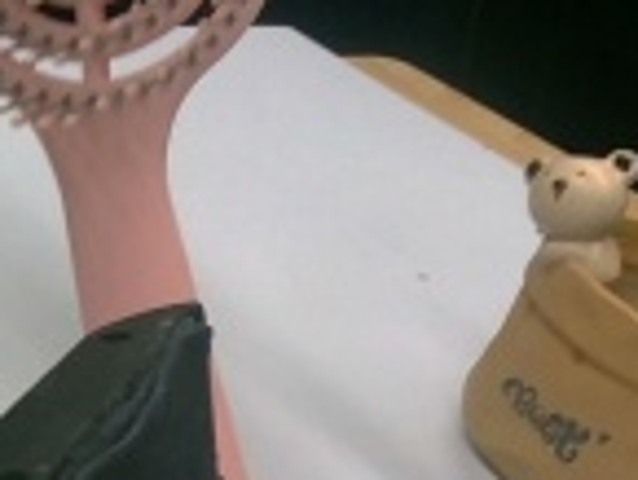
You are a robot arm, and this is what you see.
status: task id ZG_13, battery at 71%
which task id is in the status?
the task id is ZG_13.
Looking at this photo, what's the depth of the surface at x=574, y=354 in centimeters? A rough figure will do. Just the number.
26
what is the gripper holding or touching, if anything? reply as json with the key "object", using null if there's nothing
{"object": "pink hairbrush"}
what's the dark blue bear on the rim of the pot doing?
the bear is whitish, not blue; it's peeking over the rim
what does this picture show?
a pink vented hairbrush behind a dark gripper finger, over a white surface with a tan pot that has a little white bear on its rim.
